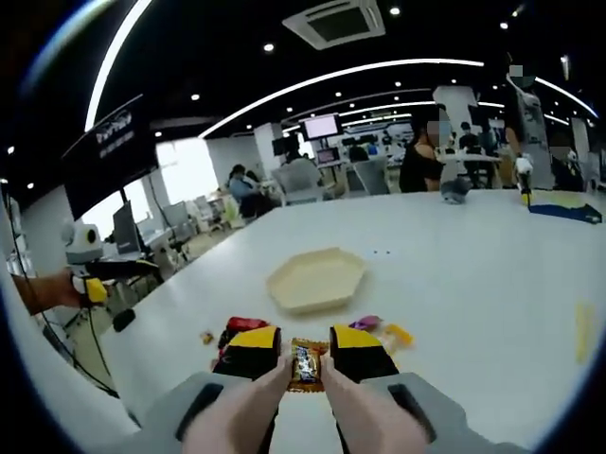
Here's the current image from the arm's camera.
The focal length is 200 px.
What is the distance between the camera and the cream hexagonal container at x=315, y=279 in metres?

approximately 0.43 m

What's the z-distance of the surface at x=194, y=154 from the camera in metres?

approximately 4.58 m

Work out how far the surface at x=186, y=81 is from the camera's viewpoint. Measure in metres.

approximately 2.10 m

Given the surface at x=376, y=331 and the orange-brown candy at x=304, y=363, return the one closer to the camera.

the orange-brown candy at x=304, y=363

